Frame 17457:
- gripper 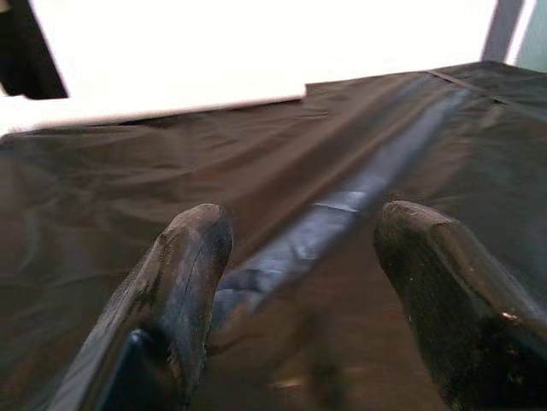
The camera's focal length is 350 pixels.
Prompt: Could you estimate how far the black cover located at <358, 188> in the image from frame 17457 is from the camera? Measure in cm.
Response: 28.5 centimeters or so.

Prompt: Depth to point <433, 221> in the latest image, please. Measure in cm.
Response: Looks like 7.6 centimeters.

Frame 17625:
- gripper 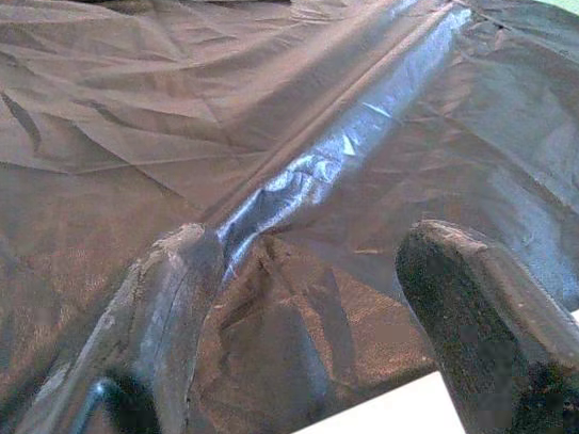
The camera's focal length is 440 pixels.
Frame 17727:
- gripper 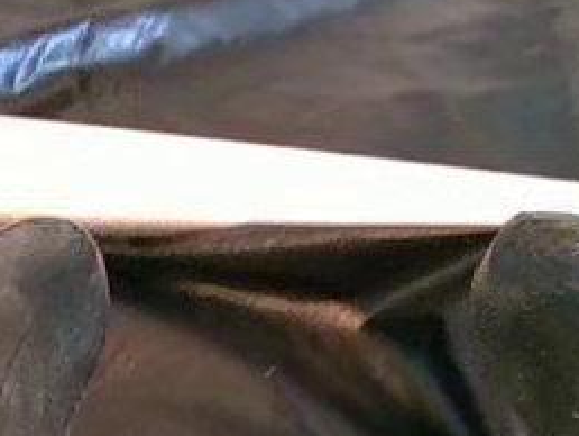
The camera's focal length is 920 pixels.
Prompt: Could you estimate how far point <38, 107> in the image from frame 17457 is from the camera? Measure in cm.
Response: The camera is 44.0 centimeters from point <38, 107> in the image from frame 17457.

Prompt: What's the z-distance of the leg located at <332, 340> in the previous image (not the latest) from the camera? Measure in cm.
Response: The camera is 20.3 centimeters from the leg located at <332, 340> in the previous image (not the latest).

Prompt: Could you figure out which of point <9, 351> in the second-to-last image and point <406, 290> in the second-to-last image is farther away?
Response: The more distant is point <9, 351> in the second-to-last image.

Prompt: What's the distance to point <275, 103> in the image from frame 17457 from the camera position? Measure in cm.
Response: That's 53.3 centimeters.

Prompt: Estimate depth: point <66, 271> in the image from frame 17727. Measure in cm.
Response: Maybe 8.8 centimeters.

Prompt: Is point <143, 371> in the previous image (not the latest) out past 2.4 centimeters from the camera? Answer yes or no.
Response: yes

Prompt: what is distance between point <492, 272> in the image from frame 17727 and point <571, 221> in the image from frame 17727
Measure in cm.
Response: Best guess: 1.1 centimeters.

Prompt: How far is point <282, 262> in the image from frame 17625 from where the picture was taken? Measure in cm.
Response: Maybe 22.6 centimeters.

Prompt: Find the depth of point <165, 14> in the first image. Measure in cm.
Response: Close to 56.8 centimeters.

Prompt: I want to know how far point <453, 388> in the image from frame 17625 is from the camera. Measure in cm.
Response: Point <453, 388> in the image from frame 17625 sits about 8.1 centimeters away.

